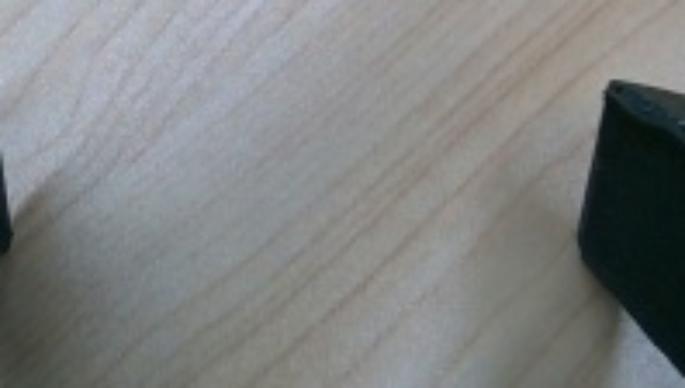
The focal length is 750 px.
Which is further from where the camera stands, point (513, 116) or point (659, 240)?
point (513, 116)

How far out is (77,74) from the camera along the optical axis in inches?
4.20

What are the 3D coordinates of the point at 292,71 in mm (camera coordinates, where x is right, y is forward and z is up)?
(-8, 111, 18)

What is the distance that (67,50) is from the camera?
0.354 ft

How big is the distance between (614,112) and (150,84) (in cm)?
6.2

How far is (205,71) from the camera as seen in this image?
0.359 feet

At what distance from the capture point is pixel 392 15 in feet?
0.384

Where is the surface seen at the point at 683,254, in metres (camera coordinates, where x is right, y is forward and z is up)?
(0.034, 0.082, -0.006)

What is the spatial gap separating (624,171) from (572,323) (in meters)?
0.024

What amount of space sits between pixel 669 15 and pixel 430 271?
5.8 cm

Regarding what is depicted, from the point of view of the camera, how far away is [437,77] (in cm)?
11.4

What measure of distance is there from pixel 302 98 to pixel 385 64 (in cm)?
1.4

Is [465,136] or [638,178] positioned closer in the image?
[638,178]

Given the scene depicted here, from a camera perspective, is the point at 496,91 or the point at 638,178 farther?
the point at 496,91

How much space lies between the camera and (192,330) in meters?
0.096

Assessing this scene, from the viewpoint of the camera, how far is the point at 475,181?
0.357 feet

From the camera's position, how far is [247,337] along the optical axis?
0.097m

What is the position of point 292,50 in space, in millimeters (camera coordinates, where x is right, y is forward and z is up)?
(-8, 113, 22)

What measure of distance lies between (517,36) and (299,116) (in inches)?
1.44

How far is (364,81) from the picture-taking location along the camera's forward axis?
11.2cm
